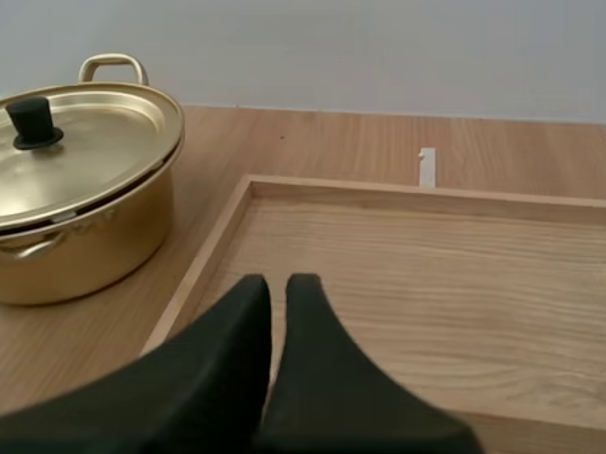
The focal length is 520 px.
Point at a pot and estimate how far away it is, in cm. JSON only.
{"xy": [42, 182], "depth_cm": 28.2}
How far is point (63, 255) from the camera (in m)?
0.277
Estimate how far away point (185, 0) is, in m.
0.470
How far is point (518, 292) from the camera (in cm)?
28.9
